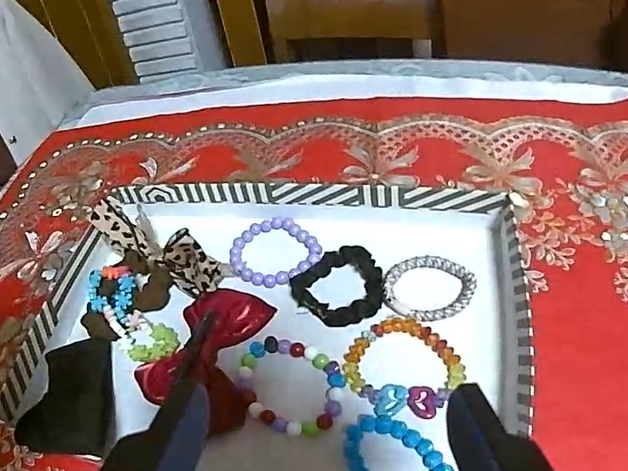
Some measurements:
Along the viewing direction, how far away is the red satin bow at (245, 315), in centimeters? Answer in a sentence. Relative to the camera, the red satin bow at (245, 315) sits at a depth of 32.2 cm.
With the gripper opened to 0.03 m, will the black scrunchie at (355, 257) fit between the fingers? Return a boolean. False
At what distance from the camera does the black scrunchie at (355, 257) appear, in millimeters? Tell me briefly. The black scrunchie at (355, 257) sits 346 mm from the camera.
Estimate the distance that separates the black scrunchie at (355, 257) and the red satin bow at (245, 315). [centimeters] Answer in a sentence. The 3D distance between the black scrunchie at (355, 257) and the red satin bow at (245, 315) comes to 8.8 cm.
